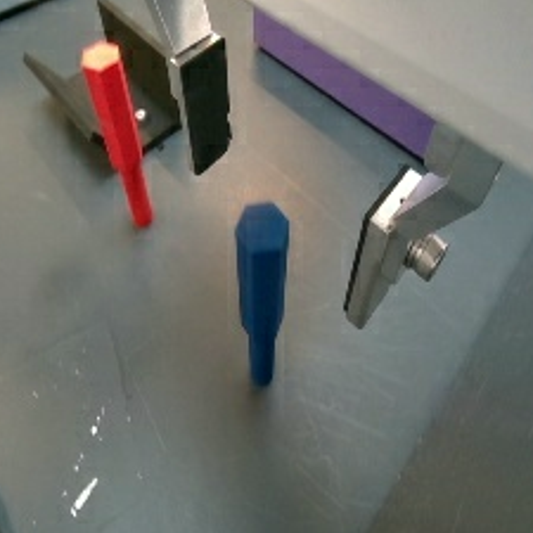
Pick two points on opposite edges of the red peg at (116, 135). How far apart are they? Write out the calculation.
True span ≈ 1.9 cm
Opposite edges: (105, 138), (135, 131)
Span in pixels = √((135 − 105)² + (138 − 131)²) = 31 px
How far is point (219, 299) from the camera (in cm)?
25.8
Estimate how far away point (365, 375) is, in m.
0.23
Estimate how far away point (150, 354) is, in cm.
23.9
